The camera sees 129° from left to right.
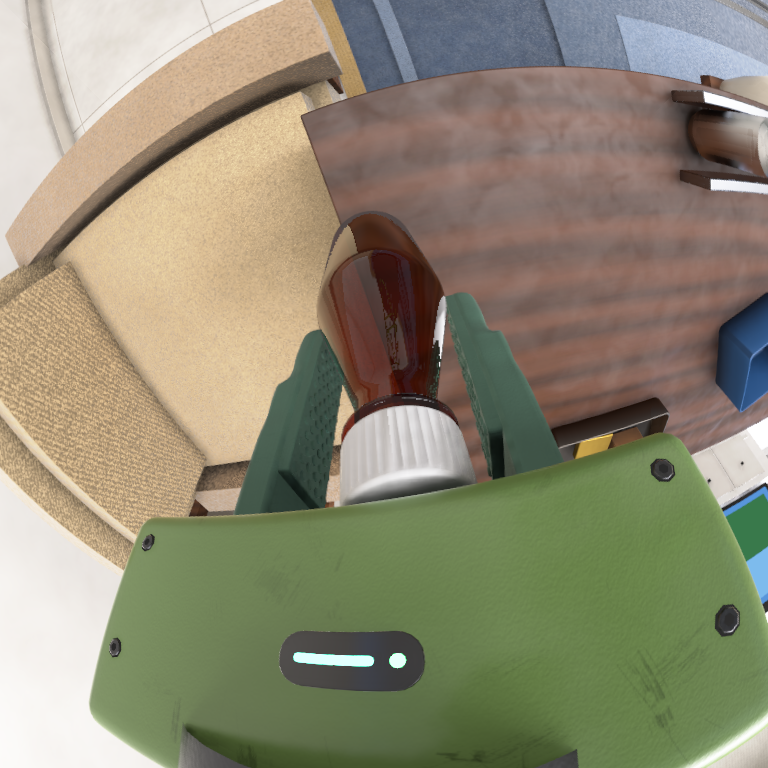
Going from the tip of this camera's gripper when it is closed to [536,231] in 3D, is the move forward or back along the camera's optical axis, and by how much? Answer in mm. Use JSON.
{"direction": "forward", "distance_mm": 106}

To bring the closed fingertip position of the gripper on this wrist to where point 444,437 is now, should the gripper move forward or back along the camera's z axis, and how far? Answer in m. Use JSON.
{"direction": "back", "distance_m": 0.085}

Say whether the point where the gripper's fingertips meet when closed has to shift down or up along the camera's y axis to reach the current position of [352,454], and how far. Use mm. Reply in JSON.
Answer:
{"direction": "down", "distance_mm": 39}

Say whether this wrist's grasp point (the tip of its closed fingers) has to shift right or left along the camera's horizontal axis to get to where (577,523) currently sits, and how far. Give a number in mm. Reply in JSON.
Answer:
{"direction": "right", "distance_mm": 22}

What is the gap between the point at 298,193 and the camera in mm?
430

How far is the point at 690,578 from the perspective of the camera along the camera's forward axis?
0.025m

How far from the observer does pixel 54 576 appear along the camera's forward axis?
1.600ft

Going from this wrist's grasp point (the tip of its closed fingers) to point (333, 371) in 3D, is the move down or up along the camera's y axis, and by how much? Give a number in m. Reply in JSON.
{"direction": "down", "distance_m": 0.022}

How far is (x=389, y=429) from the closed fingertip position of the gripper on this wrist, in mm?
92

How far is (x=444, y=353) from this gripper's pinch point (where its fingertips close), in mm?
195

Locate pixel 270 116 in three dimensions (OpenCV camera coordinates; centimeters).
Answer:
(-15.8, -37.2, 35.4)

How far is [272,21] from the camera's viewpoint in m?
0.221

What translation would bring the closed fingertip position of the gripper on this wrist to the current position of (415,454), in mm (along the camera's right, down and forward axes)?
(2, 38, -90)

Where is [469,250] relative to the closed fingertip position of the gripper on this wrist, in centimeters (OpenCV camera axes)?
(6.9, -8.6, 12.1)

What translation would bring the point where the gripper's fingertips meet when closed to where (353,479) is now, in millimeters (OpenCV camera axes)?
(-8, 42, -88)

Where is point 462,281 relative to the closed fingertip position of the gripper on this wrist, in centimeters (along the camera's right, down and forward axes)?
(6.5, -6.3, 13.9)

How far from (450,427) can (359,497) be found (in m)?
0.022

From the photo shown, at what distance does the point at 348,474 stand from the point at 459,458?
0.78 inches

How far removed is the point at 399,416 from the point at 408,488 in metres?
0.014

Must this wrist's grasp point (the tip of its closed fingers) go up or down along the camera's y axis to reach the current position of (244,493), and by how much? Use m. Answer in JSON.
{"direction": "down", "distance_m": 0.053}
